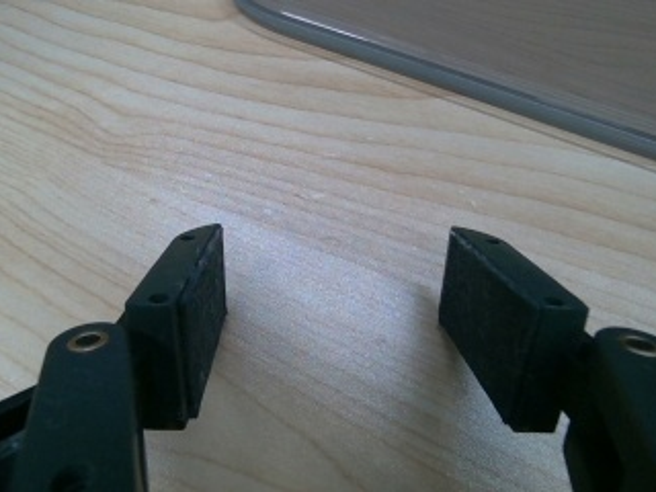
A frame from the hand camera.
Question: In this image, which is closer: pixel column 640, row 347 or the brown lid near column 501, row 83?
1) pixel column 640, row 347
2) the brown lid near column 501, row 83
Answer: 1

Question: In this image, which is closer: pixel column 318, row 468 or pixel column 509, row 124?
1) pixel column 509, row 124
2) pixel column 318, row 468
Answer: 2

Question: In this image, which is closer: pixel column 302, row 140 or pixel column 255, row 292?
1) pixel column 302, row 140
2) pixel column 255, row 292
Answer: 2

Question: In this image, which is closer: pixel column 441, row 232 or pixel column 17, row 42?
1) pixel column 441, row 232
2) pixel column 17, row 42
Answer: 1

